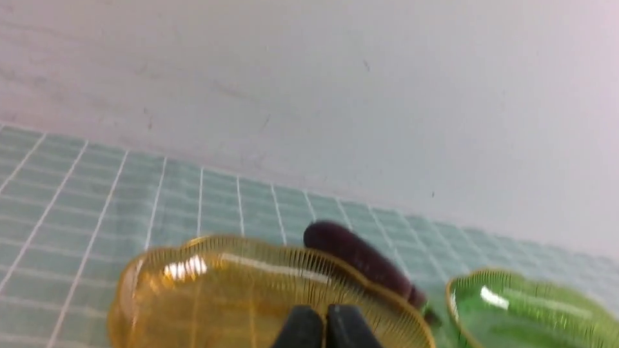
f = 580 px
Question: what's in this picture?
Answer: a shiny amber dish and a green dish sit on a tiled surface, with a dark purple, elongated object behind the amber one and a plain pale wall at the back.

Question: does point (12, 301) exceed 40 inches in distance from the camera
Answer yes or no.
Answer: No

Question: Check whether the distance from the camera to point (28, 71) is below 69 inches. Answer yes or no.
Answer: Yes

Question: Does point (242, 327) or point (150, 183) sit farther from the camera?
Answer: Point (150, 183)

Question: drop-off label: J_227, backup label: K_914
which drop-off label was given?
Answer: the drop-off label is J_227.

Question: which one closer to camera, the yellow plate at (208, 324) or point (396, 90)?
Answer: The yellow plate at (208, 324)

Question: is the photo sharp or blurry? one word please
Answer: blurry

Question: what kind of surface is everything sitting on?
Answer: it's a grayish-green tiled surface with pale grid lines.

